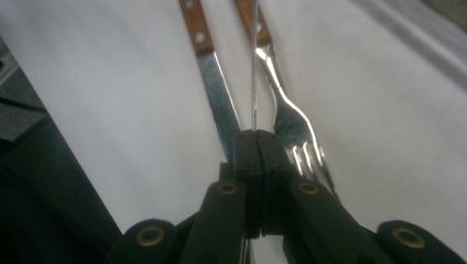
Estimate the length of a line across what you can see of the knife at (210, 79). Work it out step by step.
Actual size: about 1.2 cm
Edges: (204, 81), (222, 76)
Size in pixels = sqrt((222 - 204)^2 + (81 - 76)^2) = 19 px
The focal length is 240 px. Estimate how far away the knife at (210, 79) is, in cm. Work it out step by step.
Depth = focal length * actual size / size in pixels = 240 * 1.2 / 19 = 15.2 cm
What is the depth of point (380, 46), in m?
0.143
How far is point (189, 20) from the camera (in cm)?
16.1
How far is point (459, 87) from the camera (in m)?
0.132
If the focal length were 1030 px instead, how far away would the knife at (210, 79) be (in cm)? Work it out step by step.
Depth = focal length * actual size / size in pixels = 1030 * 1.2 / 19 = 65.1 cm
